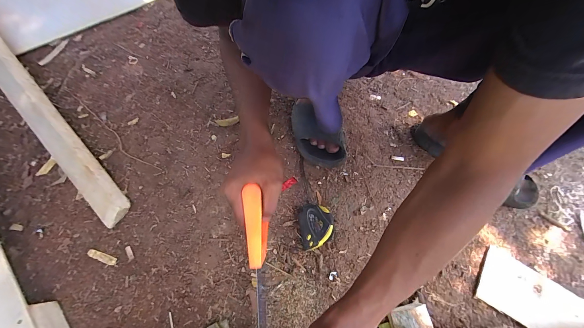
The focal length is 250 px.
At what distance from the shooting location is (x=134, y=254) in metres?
0.448

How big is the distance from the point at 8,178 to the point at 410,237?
748 millimetres

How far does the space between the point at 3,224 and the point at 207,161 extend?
383 mm

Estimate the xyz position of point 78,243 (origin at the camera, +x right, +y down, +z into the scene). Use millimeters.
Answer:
(-397, 148, 457)

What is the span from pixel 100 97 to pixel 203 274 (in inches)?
19.94

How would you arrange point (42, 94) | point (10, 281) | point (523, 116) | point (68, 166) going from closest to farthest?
point (523, 116) → point (10, 281) → point (68, 166) → point (42, 94)

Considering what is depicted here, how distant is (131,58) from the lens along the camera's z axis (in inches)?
26.19

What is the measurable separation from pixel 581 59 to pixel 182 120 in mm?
609

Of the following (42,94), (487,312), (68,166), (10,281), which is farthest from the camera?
(42,94)

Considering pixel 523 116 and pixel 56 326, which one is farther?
pixel 56 326

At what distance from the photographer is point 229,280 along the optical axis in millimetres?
437

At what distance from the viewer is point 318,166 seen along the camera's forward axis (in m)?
0.540

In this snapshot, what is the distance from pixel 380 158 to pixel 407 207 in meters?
0.282

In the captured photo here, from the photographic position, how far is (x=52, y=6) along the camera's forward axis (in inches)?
29.72

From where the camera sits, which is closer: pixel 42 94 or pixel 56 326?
pixel 56 326

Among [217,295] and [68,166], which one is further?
[68,166]

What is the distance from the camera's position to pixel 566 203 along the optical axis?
21.18 inches

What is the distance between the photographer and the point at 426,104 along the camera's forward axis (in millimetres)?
640

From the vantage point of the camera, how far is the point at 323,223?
1.478 feet

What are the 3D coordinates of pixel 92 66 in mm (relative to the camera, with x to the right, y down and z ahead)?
(-526, -256, 648)

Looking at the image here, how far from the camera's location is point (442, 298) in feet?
1.445

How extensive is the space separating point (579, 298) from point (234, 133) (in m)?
0.738

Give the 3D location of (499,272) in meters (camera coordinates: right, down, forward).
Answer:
(0.388, 0.203, 0.460)
